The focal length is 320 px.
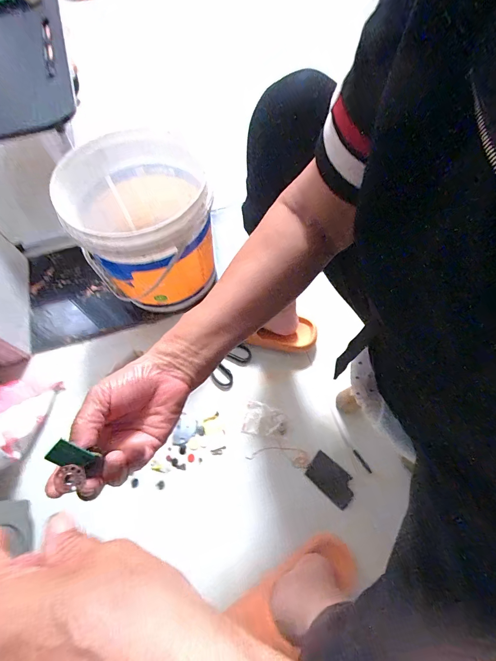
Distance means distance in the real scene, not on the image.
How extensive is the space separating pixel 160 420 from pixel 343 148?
26.3 cm

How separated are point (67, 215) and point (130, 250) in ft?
0.896

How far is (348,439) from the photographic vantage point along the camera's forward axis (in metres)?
0.600

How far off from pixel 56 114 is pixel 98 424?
4.566 feet

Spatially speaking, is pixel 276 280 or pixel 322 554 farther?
pixel 322 554

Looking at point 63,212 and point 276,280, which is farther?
point 63,212

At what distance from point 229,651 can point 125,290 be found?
24.34 inches

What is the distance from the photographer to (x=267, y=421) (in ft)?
2.003

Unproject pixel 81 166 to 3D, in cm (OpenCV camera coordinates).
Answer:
(-31.0, -30.6, 60.0)

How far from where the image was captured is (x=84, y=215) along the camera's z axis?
68.7 centimetres

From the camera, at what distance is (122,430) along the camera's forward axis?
0.937 feet

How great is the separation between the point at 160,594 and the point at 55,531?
0.074m

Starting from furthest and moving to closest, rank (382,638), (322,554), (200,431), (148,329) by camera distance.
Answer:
(148,329) > (200,431) > (322,554) > (382,638)

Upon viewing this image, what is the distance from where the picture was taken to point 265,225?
1.056 ft

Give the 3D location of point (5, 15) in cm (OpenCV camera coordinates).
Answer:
(-60.2, -78.3, 80.1)

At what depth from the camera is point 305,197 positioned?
0.295m

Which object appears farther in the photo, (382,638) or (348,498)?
(348,498)

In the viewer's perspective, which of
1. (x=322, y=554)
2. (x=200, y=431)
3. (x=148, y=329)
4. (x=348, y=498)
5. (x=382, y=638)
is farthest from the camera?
(x=148, y=329)

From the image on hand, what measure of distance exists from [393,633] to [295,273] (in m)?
0.295

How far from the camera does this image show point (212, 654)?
0.098 metres

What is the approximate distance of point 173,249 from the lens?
0.534m

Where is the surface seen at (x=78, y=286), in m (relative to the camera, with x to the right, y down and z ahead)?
(-0.419, -0.110, 0.798)

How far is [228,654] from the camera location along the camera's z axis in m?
0.099
